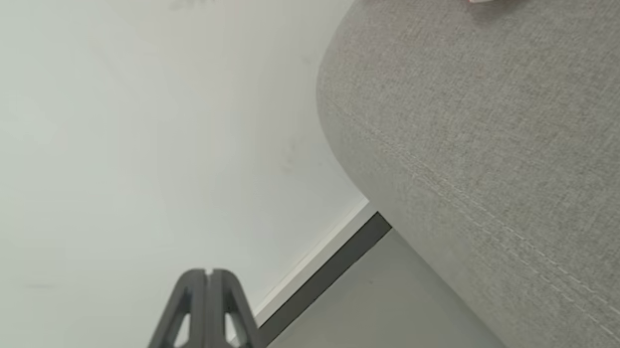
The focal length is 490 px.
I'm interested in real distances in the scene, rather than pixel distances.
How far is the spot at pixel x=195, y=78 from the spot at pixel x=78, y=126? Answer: around 6.1 in
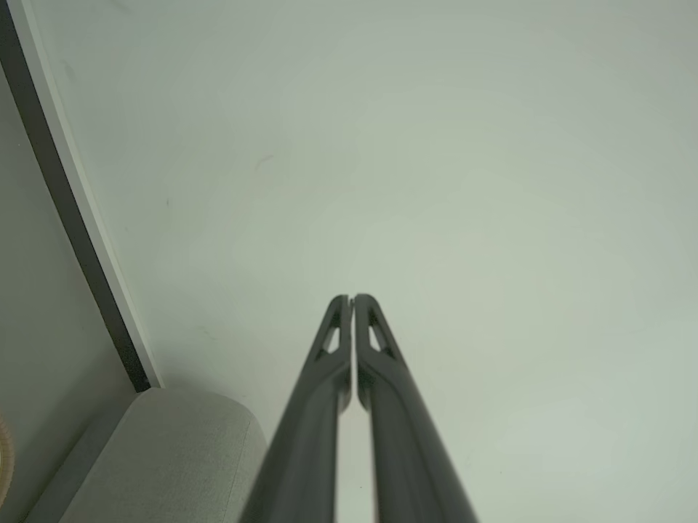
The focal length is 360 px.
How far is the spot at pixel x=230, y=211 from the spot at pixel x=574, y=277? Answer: around 25.7 in
